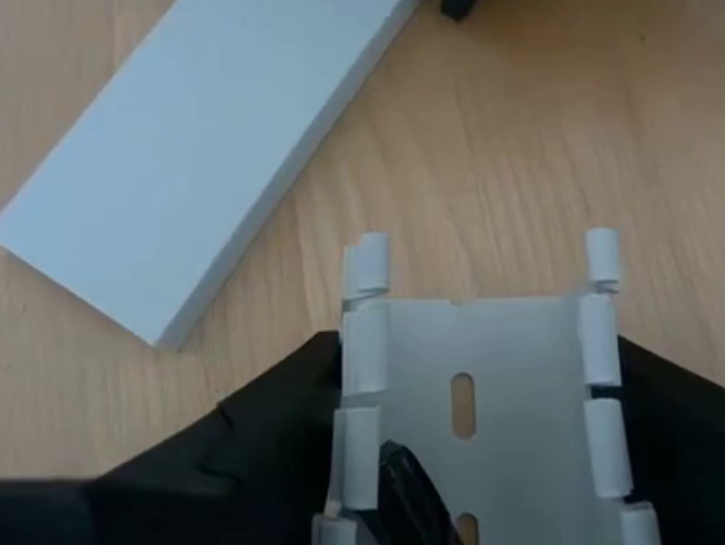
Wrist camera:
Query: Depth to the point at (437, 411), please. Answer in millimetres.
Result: 113 mm
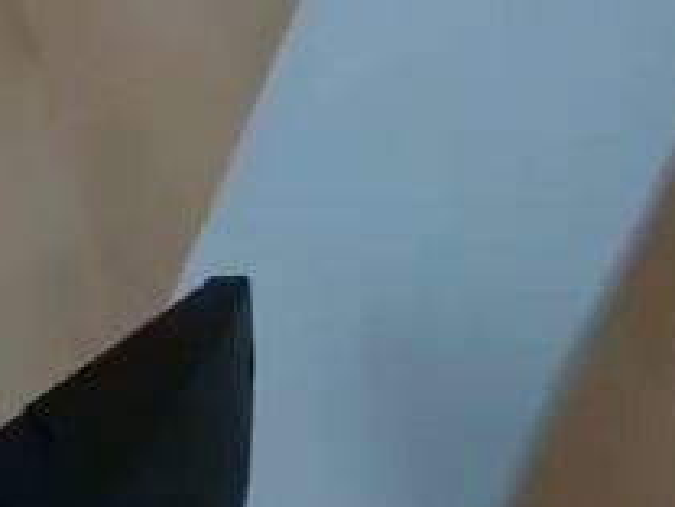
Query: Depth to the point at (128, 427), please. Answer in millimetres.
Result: 74 mm
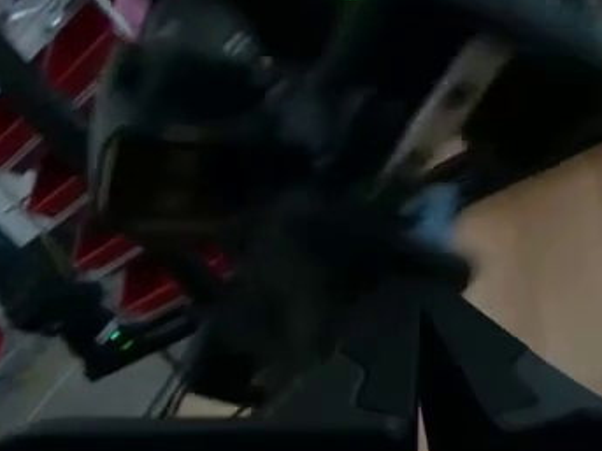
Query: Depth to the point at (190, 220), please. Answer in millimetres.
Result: 170 mm
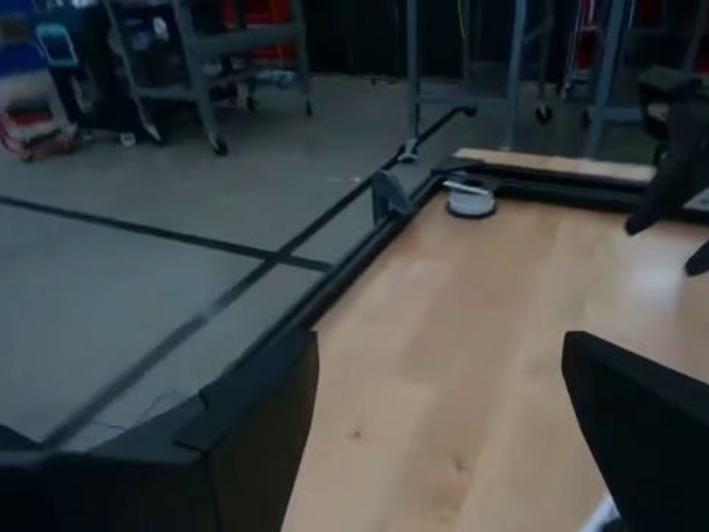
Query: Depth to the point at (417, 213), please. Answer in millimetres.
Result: 589 mm
